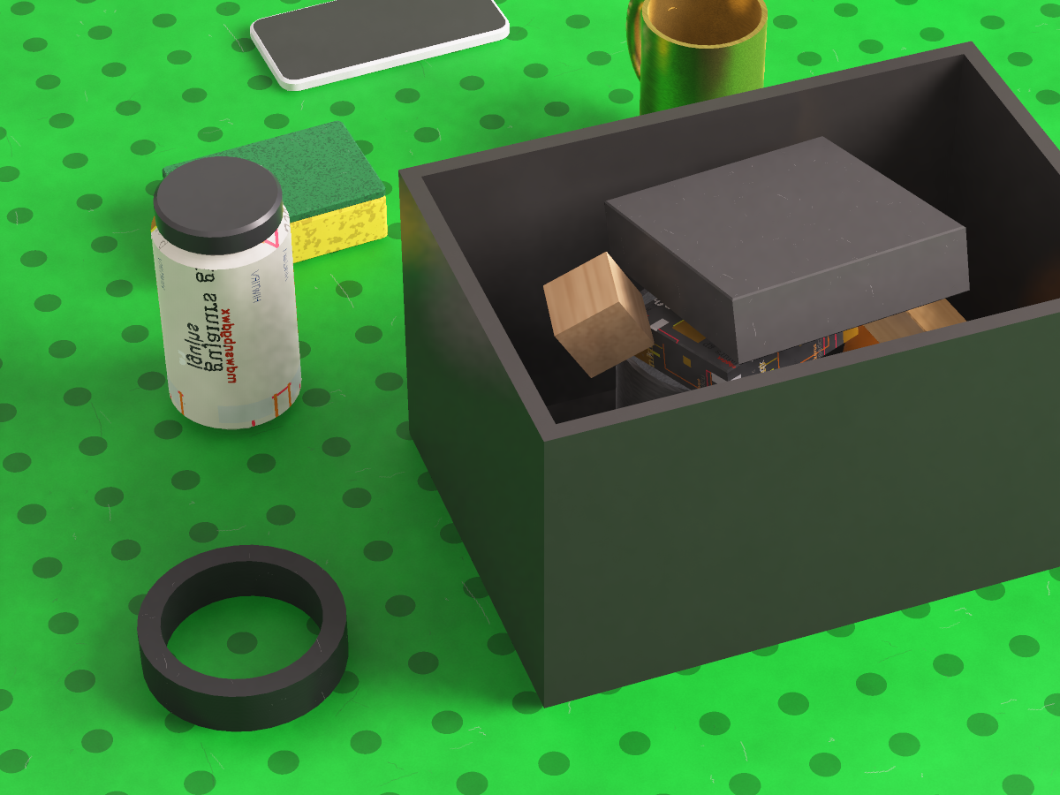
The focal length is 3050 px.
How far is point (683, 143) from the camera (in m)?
1.481
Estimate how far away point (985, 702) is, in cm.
141.7
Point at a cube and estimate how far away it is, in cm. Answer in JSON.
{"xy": [598, 314], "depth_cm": 139.5}
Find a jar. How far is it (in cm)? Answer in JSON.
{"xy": [226, 292], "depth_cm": 148.8}
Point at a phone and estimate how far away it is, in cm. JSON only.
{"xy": [370, 36], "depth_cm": 179.6}
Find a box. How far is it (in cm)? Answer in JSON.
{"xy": [786, 248], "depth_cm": 138.3}
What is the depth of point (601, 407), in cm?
156.4
